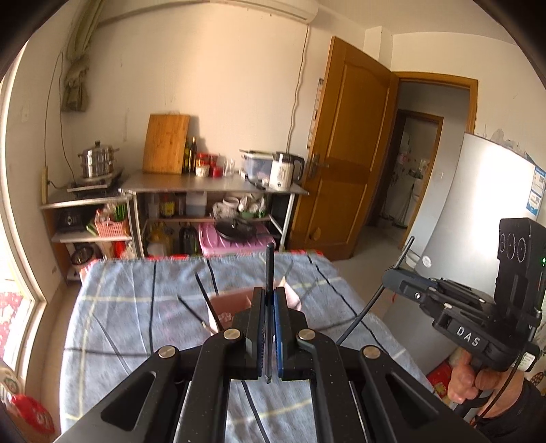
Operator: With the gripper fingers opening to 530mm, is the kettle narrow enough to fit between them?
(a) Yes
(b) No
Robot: a
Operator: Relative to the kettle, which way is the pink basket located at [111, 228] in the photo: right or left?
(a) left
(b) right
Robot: a
